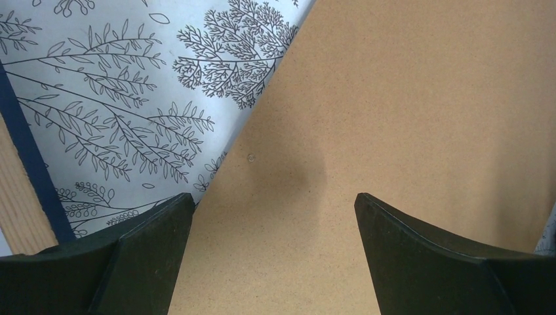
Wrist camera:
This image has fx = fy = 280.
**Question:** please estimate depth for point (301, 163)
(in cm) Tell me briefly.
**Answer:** The z-distance from the camera to point (301, 163) is 17.1 cm.

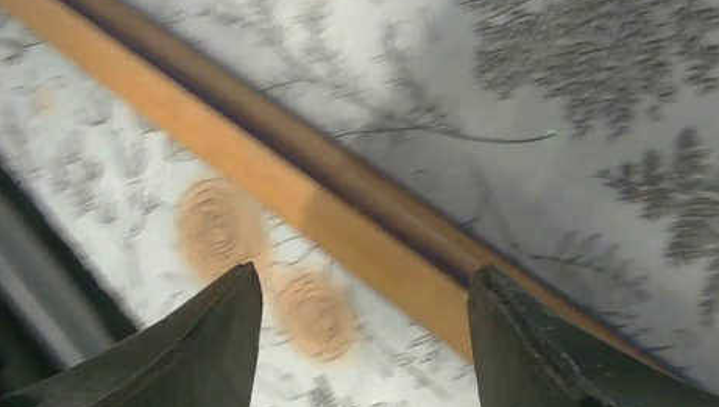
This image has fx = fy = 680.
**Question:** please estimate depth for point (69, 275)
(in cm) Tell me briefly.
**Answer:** The z-distance from the camera to point (69, 275) is 26.4 cm.

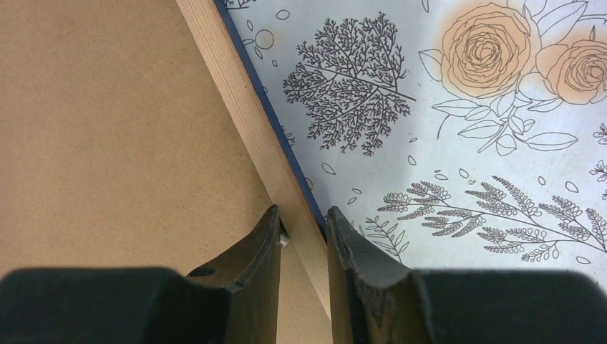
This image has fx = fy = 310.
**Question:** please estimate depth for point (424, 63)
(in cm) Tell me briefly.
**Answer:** The z-distance from the camera to point (424, 63) is 13.7 cm.

